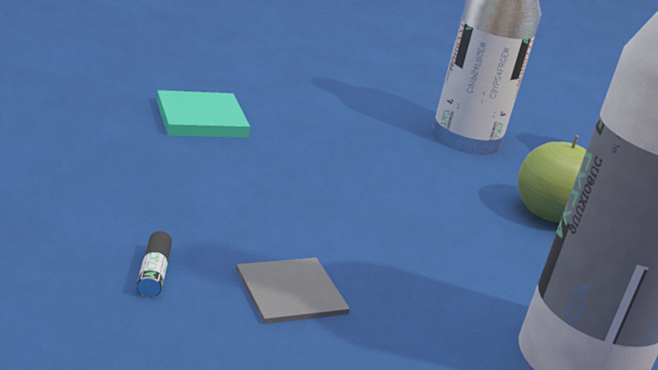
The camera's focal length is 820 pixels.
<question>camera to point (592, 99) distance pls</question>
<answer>0.922 meters.</answer>
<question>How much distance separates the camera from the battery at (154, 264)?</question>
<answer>0.475 meters.</answer>
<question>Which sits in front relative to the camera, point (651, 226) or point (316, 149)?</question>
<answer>Point (651, 226).</answer>
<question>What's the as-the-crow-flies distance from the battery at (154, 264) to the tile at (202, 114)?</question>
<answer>0.229 meters.</answer>
